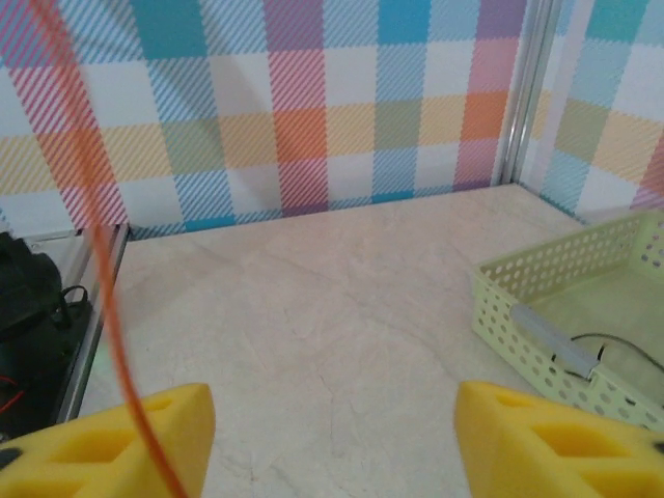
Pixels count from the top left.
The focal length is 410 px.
The estimated depth of the spot at (x=422, y=407) from the camera is 372 mm.
In this image, the depth of the spot at (x=471, y=56) is roughly 689 mm.
From where the picture was taken, the spot at (x=646, y=66) is about 542 mm away.
Of the spot at (x=131, y=200) and the spot at (x=630, y=433), the camera is closer to the spot at (x=630, y=433).
The distance from the spot at (x=68, y=163) to the spot at (x=644, y=48) is 830 mm.
The 3D distance between the spot at (x=131, y=200) and the spot at (x=630, y=433) comes to 715 mm.
